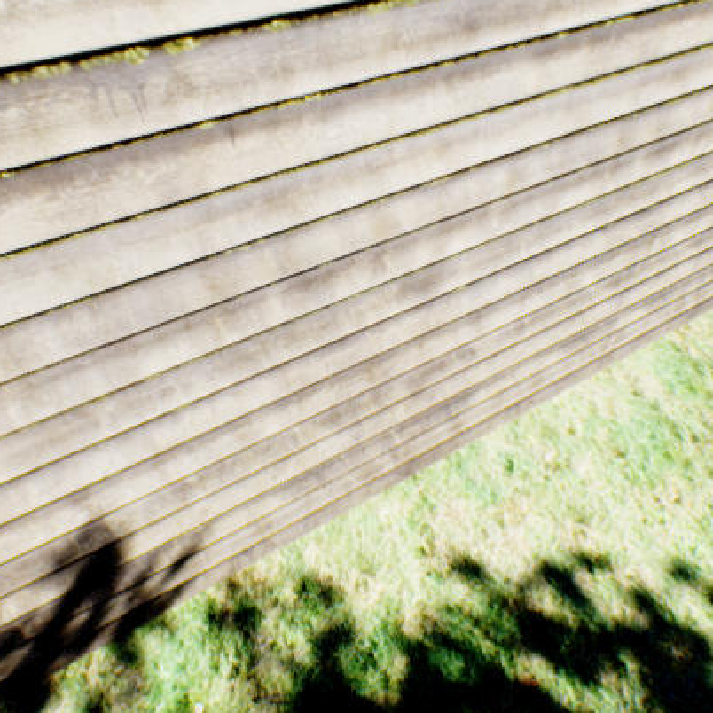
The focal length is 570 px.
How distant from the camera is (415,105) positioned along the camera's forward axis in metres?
1.91

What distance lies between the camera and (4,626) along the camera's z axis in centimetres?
265

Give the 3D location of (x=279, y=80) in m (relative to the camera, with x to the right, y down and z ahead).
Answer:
(-0.23, -0.82, 1.57)

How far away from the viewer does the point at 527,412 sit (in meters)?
4.37

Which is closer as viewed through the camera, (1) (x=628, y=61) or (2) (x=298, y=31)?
(2) (x=298, y=31)

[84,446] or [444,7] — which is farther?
[84,446]

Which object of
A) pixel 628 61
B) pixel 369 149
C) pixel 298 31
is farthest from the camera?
pixel 628 61

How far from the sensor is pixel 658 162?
120 inches

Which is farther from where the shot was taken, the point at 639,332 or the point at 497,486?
the point at 639,332

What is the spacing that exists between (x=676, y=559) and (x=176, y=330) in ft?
10.8

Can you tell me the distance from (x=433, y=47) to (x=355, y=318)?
116cm

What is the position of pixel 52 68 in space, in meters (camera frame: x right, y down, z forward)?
(-0.73, -0.69, 1.24)

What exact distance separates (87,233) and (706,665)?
12.1 ft

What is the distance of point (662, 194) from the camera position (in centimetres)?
329

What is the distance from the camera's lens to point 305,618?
341 cm

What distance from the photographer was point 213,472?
108 inches

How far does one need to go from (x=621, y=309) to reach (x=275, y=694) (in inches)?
126

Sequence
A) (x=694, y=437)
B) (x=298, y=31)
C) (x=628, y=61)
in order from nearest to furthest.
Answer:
(x=298, y=31) < (x=628, y=61) < (x=694, y=437)

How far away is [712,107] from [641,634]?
9.35 ft

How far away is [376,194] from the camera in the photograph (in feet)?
6.86

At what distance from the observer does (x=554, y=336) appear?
12.4ft

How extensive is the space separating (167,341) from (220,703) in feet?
6.95

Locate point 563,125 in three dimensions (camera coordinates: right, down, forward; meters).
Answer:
(0.89, -1.01, 2.40)
